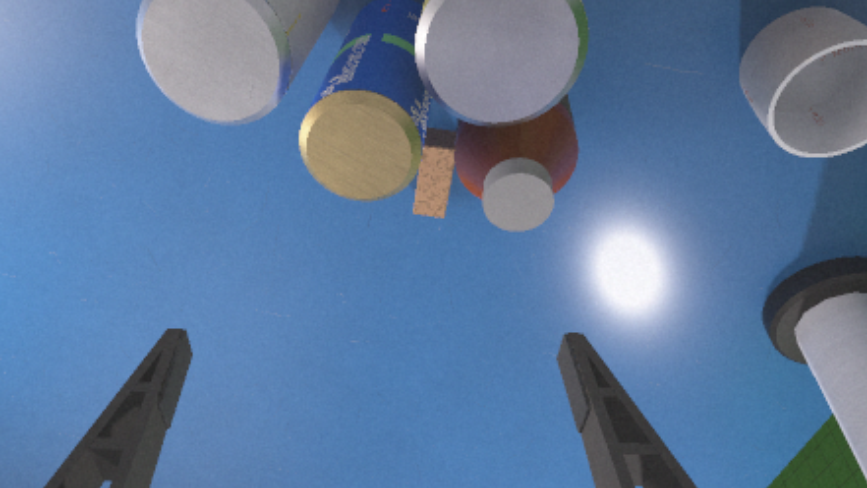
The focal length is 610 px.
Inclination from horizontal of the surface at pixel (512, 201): 0°
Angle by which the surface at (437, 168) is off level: 0°
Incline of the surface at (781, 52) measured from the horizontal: 89°
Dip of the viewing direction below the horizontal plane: 52°
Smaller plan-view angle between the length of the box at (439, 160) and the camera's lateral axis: 82°
